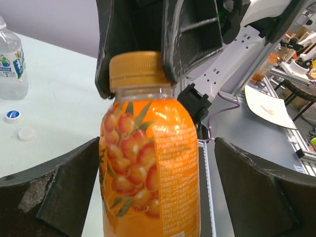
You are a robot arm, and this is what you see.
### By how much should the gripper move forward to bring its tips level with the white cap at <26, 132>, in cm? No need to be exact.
Around 18 cm to go.

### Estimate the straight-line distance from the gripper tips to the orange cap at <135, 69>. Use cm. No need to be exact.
It's 7 cm.

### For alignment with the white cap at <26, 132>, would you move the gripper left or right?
My answer: left.

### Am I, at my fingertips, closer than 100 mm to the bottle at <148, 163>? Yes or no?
yes

